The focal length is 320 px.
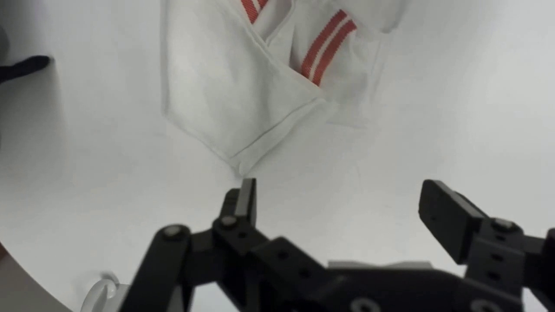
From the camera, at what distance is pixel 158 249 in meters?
0.098

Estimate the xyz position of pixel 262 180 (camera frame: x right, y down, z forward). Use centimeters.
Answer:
(-2.2, 2.9, 40.6)

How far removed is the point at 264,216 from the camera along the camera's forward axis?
43.4 cm

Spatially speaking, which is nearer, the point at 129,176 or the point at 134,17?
the point at 134,17

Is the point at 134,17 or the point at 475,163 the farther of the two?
the point at 475,163

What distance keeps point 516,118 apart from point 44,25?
0.515 meters

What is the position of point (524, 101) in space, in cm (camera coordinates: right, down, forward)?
(26.8, -6.2, 34.8)

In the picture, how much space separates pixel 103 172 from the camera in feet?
1.341

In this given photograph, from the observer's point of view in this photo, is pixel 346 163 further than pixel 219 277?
Yes

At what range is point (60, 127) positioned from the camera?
38.0 cm

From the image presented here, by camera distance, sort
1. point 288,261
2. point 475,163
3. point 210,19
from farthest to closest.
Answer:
point 475,163 → point 210,19 → point 288,261

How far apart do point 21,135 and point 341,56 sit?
0.390 metres

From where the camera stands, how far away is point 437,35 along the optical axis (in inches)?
12.55

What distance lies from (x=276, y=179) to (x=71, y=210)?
28.9 cm

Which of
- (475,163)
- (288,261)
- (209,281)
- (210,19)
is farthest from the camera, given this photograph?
(475,163)

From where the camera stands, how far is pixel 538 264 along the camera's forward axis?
11.3cm

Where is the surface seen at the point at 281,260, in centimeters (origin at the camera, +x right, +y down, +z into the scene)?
(0.1, 2.9, 8.9)

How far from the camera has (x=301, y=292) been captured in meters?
0.079

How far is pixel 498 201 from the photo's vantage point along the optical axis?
41.3 centimetres

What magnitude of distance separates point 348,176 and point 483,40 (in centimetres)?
20.1

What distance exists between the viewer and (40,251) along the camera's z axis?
0.481 meters

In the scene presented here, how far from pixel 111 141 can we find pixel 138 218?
4.68 inches

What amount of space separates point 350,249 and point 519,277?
38.8 centimetres
